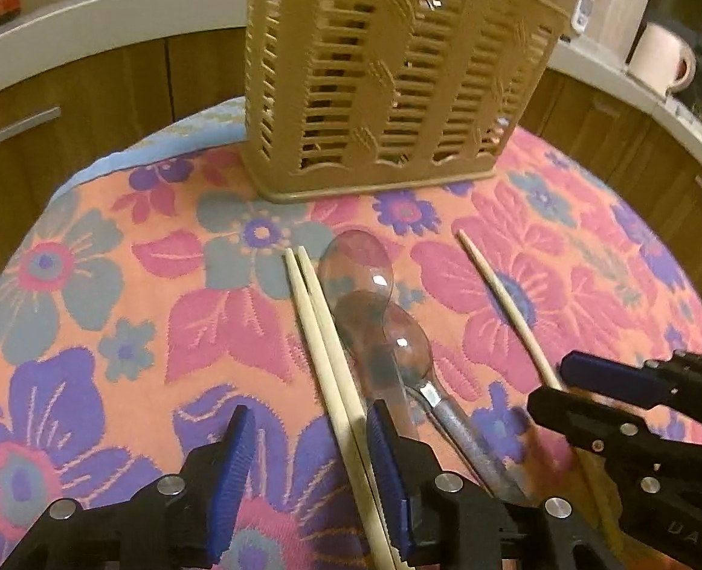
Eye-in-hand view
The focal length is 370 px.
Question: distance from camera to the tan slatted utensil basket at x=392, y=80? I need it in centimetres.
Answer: approx. 16.2 centimetres

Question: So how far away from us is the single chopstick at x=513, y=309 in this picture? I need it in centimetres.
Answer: approx. 18.0 centimetres

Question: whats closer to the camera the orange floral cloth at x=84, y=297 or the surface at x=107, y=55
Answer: the orange floral cloth at x=84, y=297

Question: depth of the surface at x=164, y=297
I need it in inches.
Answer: approx. 5.8 inches

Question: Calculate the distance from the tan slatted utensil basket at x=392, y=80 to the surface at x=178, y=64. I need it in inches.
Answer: approx. 9.1 inches

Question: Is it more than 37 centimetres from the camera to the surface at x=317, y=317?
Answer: nope

